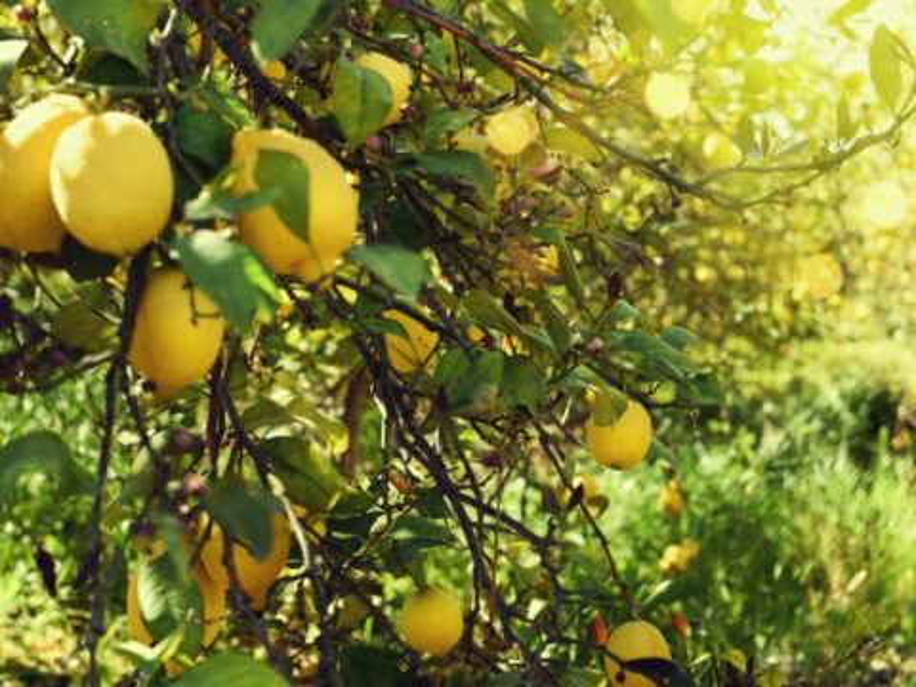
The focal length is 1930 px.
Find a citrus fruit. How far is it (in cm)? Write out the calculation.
Pixel: (111, 182)
Opposite edges: (98, 115), (128, 254)
Span in pixels = √((128 - 98)² + (254 - 115)²) = 142 px
Real span ≈ 7.5 cm
Depth = focal length × real span / span in pixels = 1930 × 7.5 / 142 = 101.9 cm
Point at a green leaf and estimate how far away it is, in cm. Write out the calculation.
Pixel: (229, 277)
Opposite edges: (186, 235), (271, 315)
Span in pixels = √((271 - 186)² + (315 - 235)²) = 117 px
Real span ≈ 5.8 cm
Depth = focal length × real span / span in pixels = 1930 × 5.8 / 117 = 95.7 cm
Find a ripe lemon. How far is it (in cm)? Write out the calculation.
Pixel: (321, 207)
Opposite edges: (262, 130), (327, 271)
Span in pixels = √((327 - 262)² + (271 - 130)²) = 155 px
Real span ≈ 8.6 cm
Depth = focal length × real span / span in pixels = 1930 × 8.6 / 155 = 107.1 cm
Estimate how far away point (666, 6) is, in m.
1.196
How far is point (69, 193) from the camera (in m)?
1.019
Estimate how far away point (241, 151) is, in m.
1.071
